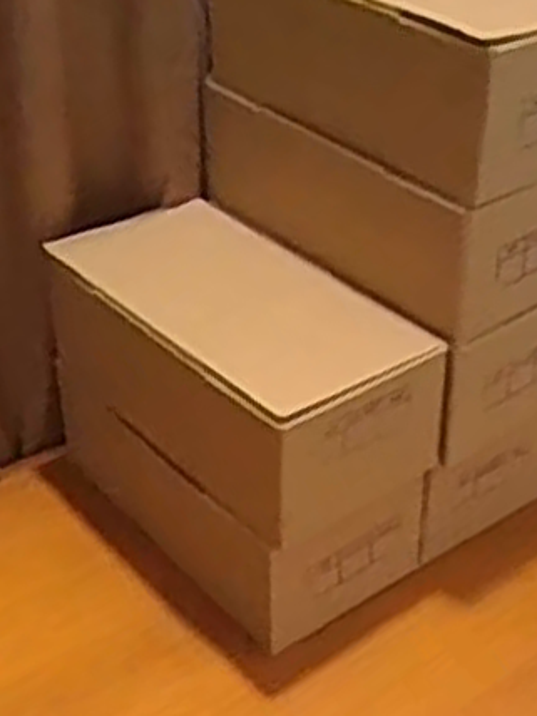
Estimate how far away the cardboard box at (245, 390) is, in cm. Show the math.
Endpoints: (47, 246), (430, 469)
Real span ≈ 31.0 cm
Span in the image = sqrt((430 - 47)^2 + (469 - 246)^2) = 443 px
Focal length ≈ 1180 px
Distance from the camera = focal length * real span / span in the image = 1180 * 31.0 / 443 = 82.6 cm
